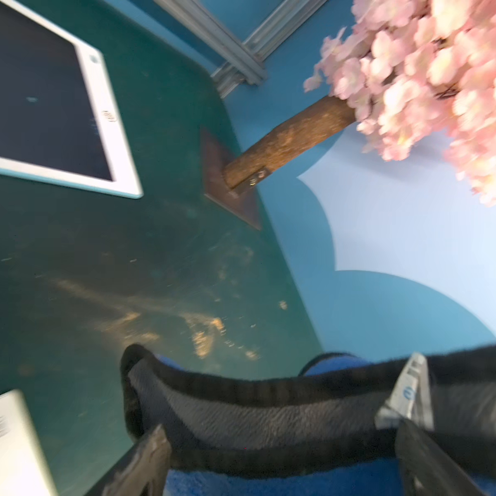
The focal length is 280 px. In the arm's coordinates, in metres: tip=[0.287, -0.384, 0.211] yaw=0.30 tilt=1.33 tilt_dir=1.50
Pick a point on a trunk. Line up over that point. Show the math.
Trunk: pixel (328, 116)
Going straight down, the gripper lands at: (41, 464)
Gap right in the image ≈ 0.101 m
Gap up in the image ≈ 0.376 m
Image right, in the arm's axes = (cos(yaw), sin(yaw)) = (cos(0.30), sin(0.30)) = (0.955, 0.296)
Image up, in the arm's axes = (-sin(yaw), cos(yaw)) = (-0.296, 0.955)
Move = gap right × image right + gap up × image up = 0.101 × (0.955, 0.296) + 0.376 × (-0.296, 0.955) = (-0.015, 0.389) m
Goal = tip + move = (0.287, -0.384) + (-0.015, 0.389) = (0.272, 0.005) m
Distance to move = √((-0.015)² + 0.389²) = 0.389 m
Lined up before the move (within 0.02 m)? 0.389 ≥ 0.02, so no
